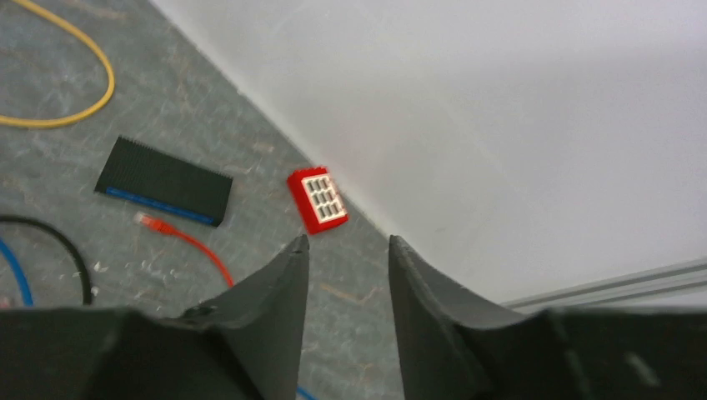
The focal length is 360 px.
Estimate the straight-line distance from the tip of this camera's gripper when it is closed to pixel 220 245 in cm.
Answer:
35.9

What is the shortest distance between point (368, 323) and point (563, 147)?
0.373 meters

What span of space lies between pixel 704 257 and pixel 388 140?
0.455 m

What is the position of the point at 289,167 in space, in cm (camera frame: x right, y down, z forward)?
(-10.1, -5.6, 58.8)

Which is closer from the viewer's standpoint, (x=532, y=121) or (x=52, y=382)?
(x=52, y=382)

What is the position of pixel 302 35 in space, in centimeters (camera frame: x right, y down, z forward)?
(-7.0, -23.6, 50.9)

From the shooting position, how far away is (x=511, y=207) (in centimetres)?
55.0

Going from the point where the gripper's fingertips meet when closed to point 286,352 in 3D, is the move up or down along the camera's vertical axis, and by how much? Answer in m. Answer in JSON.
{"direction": "down", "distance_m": 0.022}

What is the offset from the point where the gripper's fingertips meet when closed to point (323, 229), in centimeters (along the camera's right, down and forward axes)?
(-4.3, 2.7, 41.8)

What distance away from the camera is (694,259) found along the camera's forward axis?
1.580 ft

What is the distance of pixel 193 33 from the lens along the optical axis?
0.566 meters

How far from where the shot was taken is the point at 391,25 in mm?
454

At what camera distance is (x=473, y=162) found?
20.78 inches

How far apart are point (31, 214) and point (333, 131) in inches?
15.56

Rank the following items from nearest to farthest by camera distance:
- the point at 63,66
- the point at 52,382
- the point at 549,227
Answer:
the point at 52,382 → the point at 63,66 → the point at 549,227

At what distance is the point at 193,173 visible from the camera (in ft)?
1.483

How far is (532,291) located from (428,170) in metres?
0.296

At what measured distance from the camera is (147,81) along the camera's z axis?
0.494 m

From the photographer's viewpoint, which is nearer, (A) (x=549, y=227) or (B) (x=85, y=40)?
(B) (x=85, y=40)

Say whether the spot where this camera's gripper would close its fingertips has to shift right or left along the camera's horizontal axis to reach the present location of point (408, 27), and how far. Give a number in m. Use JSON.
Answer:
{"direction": "right", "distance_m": 0.072}

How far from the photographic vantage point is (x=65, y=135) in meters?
0.404

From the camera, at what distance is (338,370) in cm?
49.6

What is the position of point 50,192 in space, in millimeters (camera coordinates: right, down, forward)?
(-317, -10, 375)

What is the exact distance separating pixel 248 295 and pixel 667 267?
0.632 metres

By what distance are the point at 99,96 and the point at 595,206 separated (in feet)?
2.193

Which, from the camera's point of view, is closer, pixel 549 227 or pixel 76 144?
pixel 76 144

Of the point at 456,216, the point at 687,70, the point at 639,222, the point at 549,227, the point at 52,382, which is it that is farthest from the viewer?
the point at 456,216
